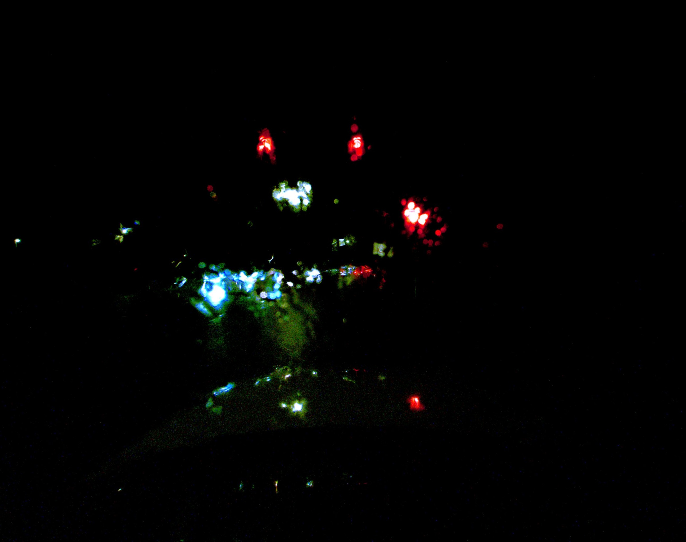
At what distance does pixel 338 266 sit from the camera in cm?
7087

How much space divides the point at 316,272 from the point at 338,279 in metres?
15.0

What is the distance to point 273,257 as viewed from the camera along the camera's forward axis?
1957cm

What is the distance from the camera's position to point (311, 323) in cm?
761

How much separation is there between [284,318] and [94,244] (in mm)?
29271

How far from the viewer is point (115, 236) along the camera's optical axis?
86.9 feet

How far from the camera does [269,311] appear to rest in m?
9.62

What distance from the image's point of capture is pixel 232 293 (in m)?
18.1

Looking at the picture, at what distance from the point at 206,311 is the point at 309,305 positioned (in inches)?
154

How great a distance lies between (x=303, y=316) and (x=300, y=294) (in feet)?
26.7

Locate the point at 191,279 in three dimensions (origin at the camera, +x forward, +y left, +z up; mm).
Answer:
(35306, 21476, -1415)

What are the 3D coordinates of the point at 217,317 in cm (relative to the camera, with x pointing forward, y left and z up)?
(851, 431, -159)

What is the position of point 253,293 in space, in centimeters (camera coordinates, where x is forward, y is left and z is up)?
(1932, 711, -179)

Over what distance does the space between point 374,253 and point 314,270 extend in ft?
110

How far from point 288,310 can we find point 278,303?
2.96m

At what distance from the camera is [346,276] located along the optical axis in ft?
233

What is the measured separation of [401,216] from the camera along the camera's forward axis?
9714 mm

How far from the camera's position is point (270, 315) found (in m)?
8.78
